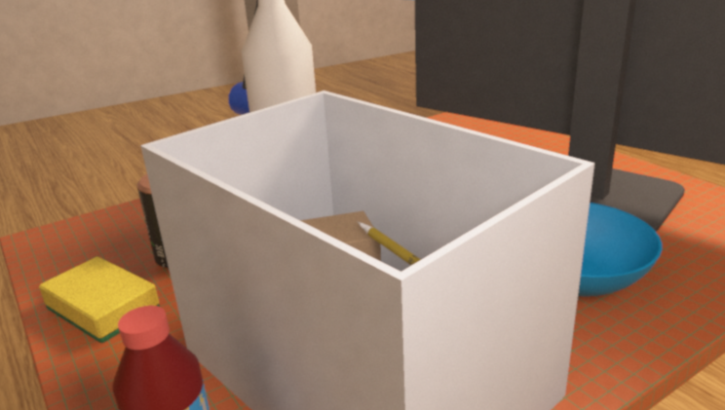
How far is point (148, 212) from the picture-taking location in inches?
28.35

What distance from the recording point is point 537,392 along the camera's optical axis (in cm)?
48.7

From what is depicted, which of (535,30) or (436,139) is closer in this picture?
(436,139)

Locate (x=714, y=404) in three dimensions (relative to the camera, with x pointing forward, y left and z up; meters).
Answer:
(1.309, -0.760, -0.431)

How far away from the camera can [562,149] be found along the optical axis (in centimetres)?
103.1

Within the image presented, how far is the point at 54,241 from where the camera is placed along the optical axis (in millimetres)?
837

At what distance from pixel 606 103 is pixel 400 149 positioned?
0.359 m

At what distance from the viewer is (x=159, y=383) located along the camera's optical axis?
40.4cm

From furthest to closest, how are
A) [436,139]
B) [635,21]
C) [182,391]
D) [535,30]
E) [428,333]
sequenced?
1. [535,30]
2. [635,21]
3. [436,139]
4. [182,391]
5. [428,333]

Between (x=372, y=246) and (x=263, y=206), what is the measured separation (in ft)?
0.551

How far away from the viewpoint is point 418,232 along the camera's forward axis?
1.946 feet

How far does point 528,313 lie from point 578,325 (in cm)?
21.4

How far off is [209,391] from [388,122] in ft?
0.974

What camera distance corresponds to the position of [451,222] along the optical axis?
555mm

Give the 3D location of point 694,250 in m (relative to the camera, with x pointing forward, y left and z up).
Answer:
(0.728, -0.398, -0.055)

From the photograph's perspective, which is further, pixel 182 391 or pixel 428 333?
pixel 182 391

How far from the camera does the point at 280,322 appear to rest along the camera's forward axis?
437 millimetres
